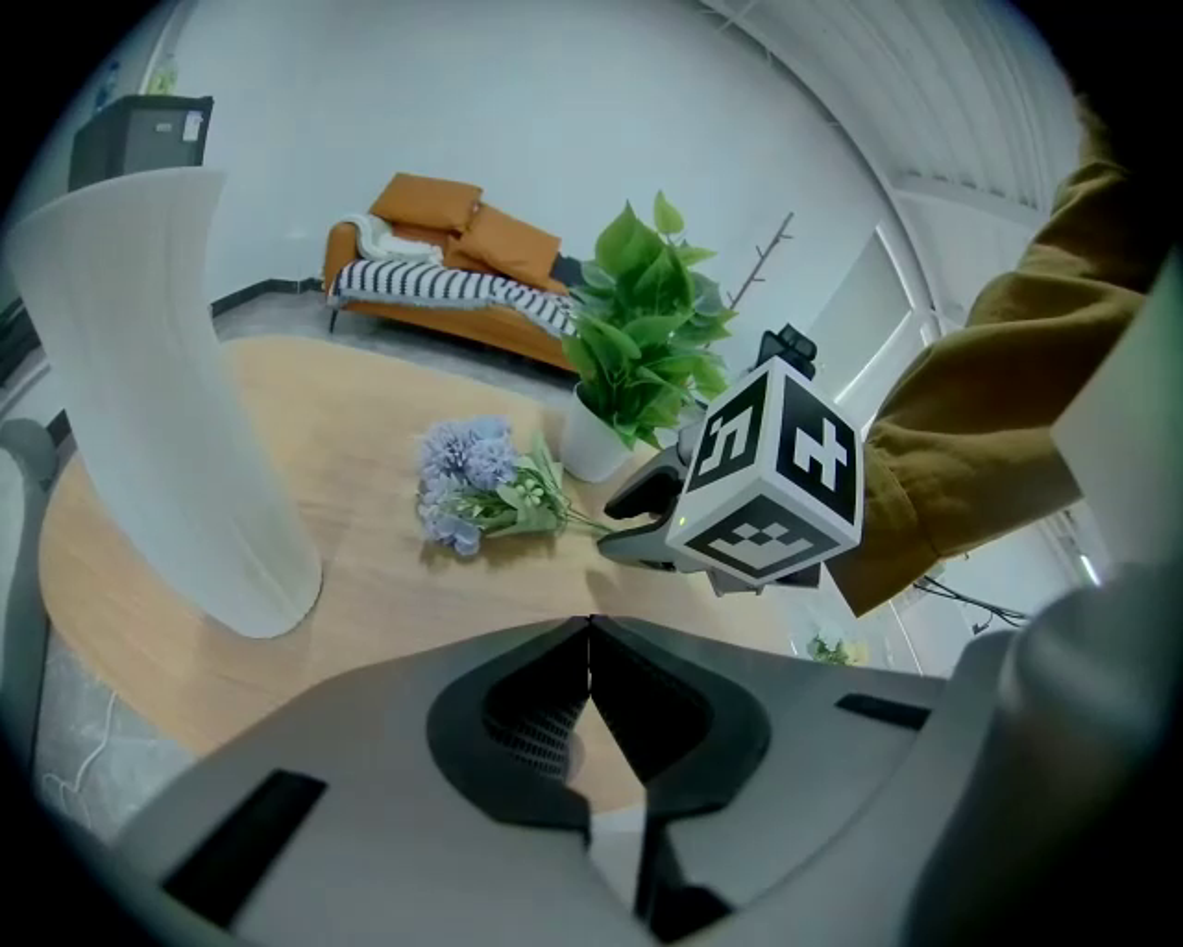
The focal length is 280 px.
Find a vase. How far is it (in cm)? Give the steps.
Position in the image: (594, 452)
Opposite edges: (565, 417), (609, 476)
Size in pixels = sqrt((609 - 565)**2 + (476 - 417)**2) = 74 px
True size ~ 9.4 cm
Depth = focal length * true size / size in pixels = 280 * 9.4 / 74 = 35.6 cm
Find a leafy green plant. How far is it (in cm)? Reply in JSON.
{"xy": [634, 267], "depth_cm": 24.4}
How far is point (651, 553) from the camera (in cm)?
19.0
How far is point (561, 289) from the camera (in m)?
1.463
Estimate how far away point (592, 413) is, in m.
0.295
